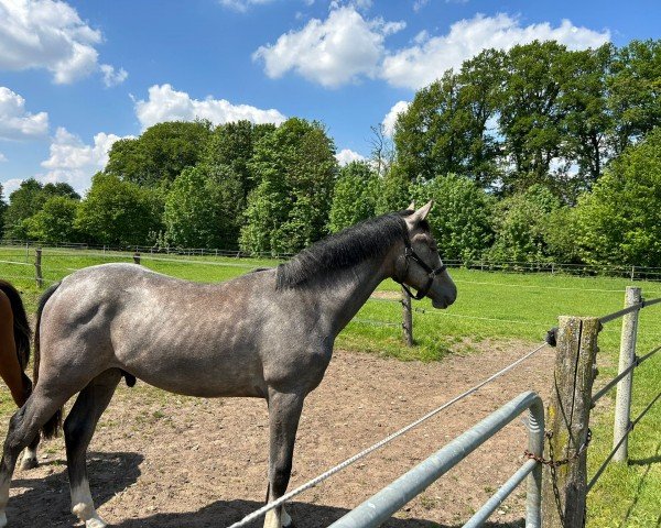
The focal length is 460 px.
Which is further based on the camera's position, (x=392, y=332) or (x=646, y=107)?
(x=646, y=107)

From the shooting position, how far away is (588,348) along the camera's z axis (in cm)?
214

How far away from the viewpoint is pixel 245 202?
49.5 metres

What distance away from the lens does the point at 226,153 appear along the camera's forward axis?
179 feet

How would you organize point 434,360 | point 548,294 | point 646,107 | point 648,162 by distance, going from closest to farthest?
point 434,360
point 548,294
point 648,162
point 646,107

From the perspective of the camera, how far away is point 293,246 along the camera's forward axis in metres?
41.2

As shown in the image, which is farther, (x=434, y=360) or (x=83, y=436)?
(x=434, y=360)

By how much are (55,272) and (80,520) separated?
17414 mm

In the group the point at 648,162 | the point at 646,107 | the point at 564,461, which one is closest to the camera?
the point at 564,461

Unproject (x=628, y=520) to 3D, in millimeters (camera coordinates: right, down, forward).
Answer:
(2205, 1903, 3439)

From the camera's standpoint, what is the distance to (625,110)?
36.1m

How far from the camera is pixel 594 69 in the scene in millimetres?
39312

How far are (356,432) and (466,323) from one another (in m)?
6.96

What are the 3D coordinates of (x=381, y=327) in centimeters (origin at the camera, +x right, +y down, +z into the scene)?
(108, 134, 982)

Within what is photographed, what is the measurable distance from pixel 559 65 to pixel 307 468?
45034 mm

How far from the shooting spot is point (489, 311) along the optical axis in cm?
1465

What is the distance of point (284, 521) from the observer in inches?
130

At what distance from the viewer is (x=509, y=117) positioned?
4256 cm

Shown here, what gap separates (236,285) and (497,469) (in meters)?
2.99

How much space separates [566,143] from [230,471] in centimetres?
4177

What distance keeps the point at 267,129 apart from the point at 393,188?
2448 cm

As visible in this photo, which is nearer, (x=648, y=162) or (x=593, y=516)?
(x=593, y=516)

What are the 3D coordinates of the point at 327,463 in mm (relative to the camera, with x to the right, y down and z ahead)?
(-26, 1857, 4316)
